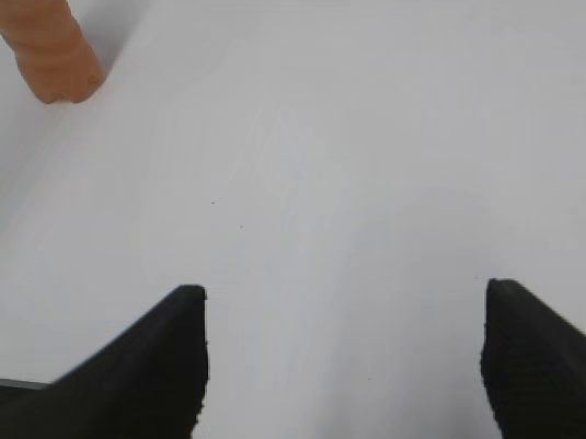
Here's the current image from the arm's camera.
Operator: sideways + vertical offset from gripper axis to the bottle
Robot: 8.6 inches left / 0.0 inches up.
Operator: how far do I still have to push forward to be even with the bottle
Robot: Approximately 13.3 inches.
